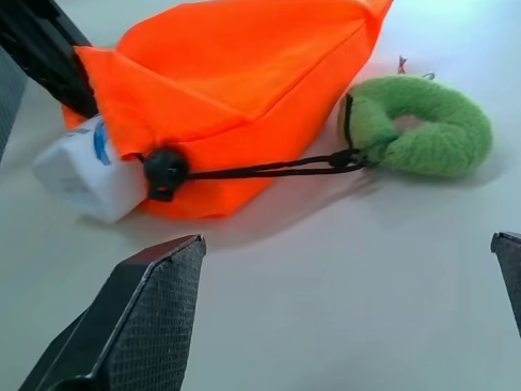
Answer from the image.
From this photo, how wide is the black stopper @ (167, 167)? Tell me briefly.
Somewhere near 1.6 centimeters.
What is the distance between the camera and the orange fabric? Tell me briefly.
21.8 centimeters, roughly.
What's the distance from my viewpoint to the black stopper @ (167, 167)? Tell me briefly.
Looks like 16.4 centimeters.
